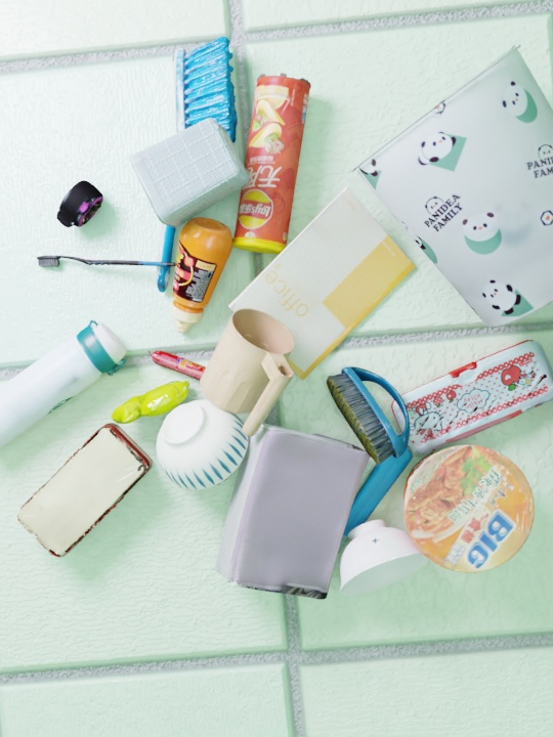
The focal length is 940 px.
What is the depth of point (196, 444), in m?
1.125
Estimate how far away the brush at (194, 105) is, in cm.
119.6
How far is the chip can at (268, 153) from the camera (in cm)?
117.8
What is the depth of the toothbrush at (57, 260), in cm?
120.7
